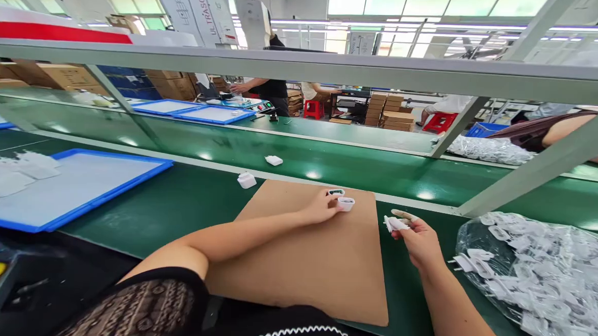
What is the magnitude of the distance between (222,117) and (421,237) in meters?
1.38

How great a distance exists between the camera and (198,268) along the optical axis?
26.3cm

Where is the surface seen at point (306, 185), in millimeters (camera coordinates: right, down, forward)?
(30, 85, 566)

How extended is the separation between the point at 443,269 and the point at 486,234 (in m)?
0.29

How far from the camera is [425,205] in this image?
438 millimetres

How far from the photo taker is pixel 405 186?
0.84 metres

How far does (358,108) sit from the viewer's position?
9.588 ft

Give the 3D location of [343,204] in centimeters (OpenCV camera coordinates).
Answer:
(12.1, 13.2, 41.8)

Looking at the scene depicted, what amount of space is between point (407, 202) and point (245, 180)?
529 mm

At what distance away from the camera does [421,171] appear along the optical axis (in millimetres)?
744

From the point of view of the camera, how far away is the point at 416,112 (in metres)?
2.88

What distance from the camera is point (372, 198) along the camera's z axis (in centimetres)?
47.8

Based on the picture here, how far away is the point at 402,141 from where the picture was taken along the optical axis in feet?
2.93

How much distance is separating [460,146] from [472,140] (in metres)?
0.11

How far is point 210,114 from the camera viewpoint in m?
1.26

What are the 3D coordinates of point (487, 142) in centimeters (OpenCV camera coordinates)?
(100.5, -18.5, 69.7)
